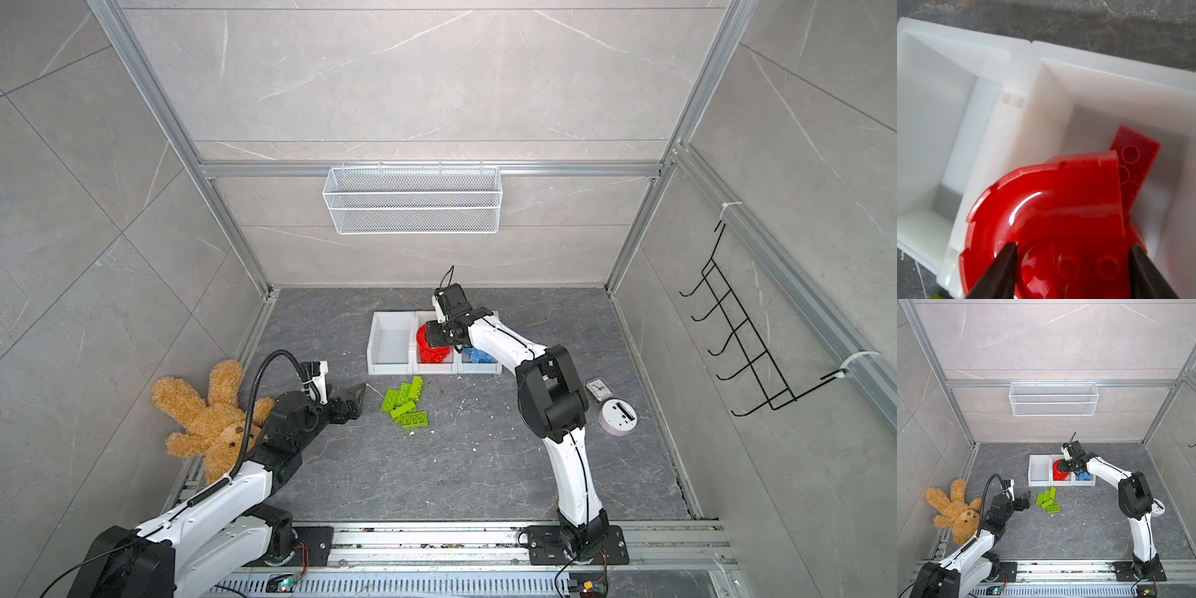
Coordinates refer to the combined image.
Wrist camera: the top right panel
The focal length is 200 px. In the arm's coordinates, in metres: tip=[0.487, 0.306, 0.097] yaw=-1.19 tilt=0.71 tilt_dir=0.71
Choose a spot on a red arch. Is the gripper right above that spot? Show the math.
Red arch: at (1046, 201)
Spot straight below the gripper: (1071, 252)
Offset right in the picture ~ -0.007 m
Offset up in the picture ~ 0.022 m
Picture right, in the arm's axes = (cos(yaw), sin(yaw)) = (cos(-1.19), sin(-1.19)) = (0.372, -0.928)
Picture up, in the arm's axes = (-sin(yaw), cos(yaw)) = (0.928, 0.372)
Move = offset right * picture right + offset up * picture up = -0.007 * (0.372, -0.928) + 0.022 * (0.928, 0.372) = (0.018, 0.015) m
Target = tip + move = (0.487, 0.306) + (0.018, 0.015) = (0.505, 0.321) m
Length of the move = sqrt(0.018**2 + 0.015**2) = 0.023 m
Lined up (within 0.02 m)? 0.023 >= 0.02, so no
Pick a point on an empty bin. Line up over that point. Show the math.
Empty bin: at (922, 120)
Spot straight below the gripper: (1071, 252)
Offset right in the picture ~ -0.149 m
Offset up in the picture ~ 0.081 m
Picture right, in the arm's axes = (cos(yaw), sin(yaw)) = (cos(-1.19), sin(-1.19)) = (0.372, -0.928)
Picture up, in the arm's axes = (-sin(yaw), cos(yaw)) = (0.928, 0.372)
Move = offset right * picture right + offset up * picture up = -0.149 * (0.372, -0.928) + 0.081 * (0.928, 0.372) = (0.020, 0.168) m
Target = tip + move = (0.487, 0.306) + (0.020, 0.168) = (0.507, 0.474) m
Length of the move = sqrt(0.020**2 + 0.168**2) = 0.169 m
Lined up before moving (within 0.02 m)? 0.169 >= 0.02, so no
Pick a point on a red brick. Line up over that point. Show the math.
Red brick: at (1136, 150)
Spot straight below the gripper: (1071, 252)
Offset right in the picture ~ 0.034 m
Offset up in the picture ~ 0.050 m
Picture right, in the arm's axes = (cos(yaw), sin(yaw)) = (cos(-1.19), sin(-1.19)) = (0.372, -0.928)
Picture up, in the arm's axes = (-sin(yaw), cos(yaw)) = (0.928, 0.372)
Move = offset right * picture right + offset up * picture up = 0.034 * (0.372, -0.928) + 0.050 * (0.928, 0.372) = (0.059, -0.013) m
Target = tip + move = (0.487, 0.306) + (0.059, -0.013) = (0.546, 0.293) m
Length of the move = sqrt(0.059**2 + (-0.013)**2) = 0.060 m
Lined up before moving (within 0.02 m)? 0.060 >= 0.02, so no
